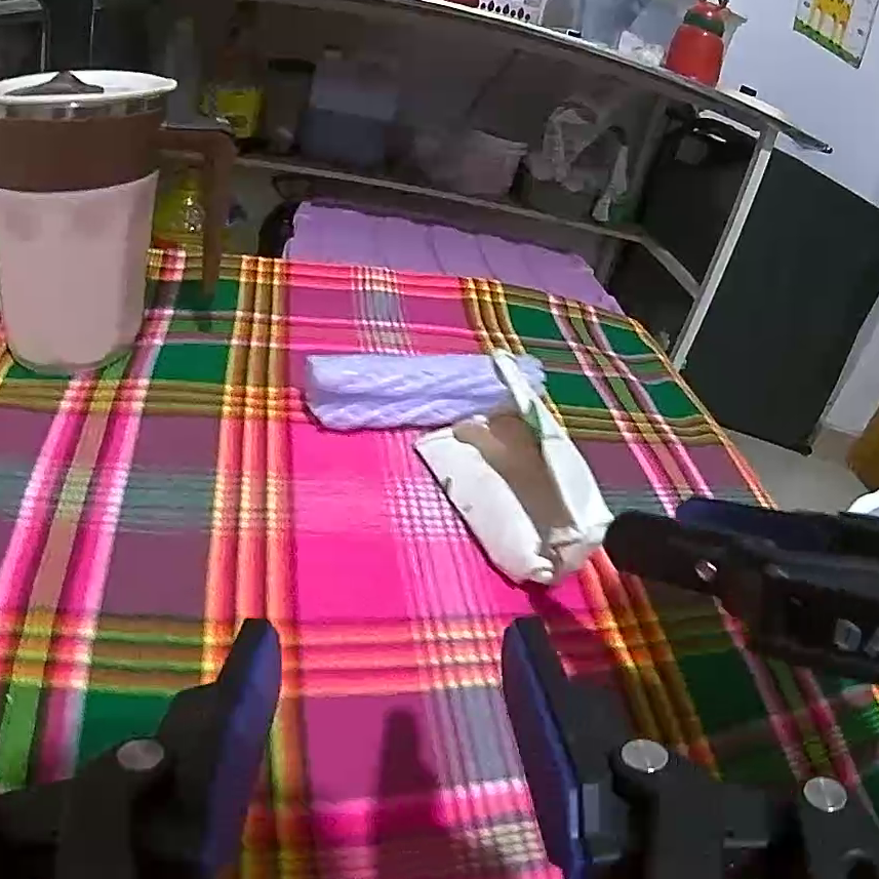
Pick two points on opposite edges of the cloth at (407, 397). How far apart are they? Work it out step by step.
Actual size ~ 3.2 cm
Opposite edges: (406, 355), (408, 426)
Size in the image = sqrt((408 - 406)**2 + (426 - 355)**2) = 71 px
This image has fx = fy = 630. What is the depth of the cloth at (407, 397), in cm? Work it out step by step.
Depth = focal length * actual size / size in the image = 630 * 3.2 / 71 = 28.4 cm
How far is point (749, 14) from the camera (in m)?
0.922
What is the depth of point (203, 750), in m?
0.080
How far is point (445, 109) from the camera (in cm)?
106.0
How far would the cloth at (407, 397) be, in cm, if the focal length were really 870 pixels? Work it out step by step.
Depth = focal length * actual size / size in the image = 870 * 3.2 / 71 = 39.2 cm
